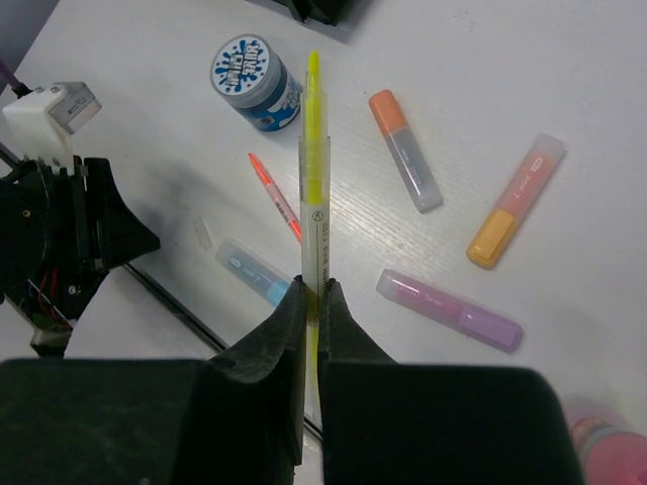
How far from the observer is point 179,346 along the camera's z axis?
15.61 inches

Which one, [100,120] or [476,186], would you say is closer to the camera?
[476,186]

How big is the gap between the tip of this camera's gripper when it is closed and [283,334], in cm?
5.8

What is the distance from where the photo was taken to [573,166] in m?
0.32

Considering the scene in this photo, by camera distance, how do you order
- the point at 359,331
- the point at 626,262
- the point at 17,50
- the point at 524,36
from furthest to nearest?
1. the point at 17,50
2. the point at 524,36
3. the point at 626,262
4. the point at 359,331

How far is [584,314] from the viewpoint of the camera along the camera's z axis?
0.30 m

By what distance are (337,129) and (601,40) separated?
0.778ft

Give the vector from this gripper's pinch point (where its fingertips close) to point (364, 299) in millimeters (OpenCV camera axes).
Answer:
(34, 34, 203)

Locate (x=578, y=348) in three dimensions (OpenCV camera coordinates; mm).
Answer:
(186, 82, 295)

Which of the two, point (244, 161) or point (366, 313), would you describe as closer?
point (366, 313)

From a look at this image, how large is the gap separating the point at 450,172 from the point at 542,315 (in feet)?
0.46

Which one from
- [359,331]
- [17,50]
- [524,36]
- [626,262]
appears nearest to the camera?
[359,331]

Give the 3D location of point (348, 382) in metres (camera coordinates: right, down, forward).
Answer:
(0.001, 0.012, 0.033)

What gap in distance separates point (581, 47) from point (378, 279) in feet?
0.86

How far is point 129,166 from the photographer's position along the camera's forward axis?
1.532ft

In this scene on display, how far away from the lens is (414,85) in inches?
14.73

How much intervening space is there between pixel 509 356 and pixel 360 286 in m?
0.13

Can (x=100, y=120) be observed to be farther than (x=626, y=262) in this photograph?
Yes

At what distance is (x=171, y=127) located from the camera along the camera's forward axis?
1.501 feet

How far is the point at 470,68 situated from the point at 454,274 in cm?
19.0

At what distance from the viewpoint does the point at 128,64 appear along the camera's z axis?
1.638 ft

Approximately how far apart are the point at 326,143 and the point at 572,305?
0.27 m

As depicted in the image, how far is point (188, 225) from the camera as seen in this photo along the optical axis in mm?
425

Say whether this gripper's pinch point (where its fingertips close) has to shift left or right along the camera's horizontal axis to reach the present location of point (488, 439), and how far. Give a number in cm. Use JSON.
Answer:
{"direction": "right", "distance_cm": 1.8}

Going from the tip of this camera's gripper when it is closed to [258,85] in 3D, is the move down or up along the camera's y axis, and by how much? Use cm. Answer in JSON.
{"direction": "up", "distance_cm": 15.4}

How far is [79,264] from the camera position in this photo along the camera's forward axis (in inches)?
13.22

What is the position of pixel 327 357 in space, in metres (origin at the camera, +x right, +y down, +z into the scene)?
(-0.001, 0.023, 0.079)
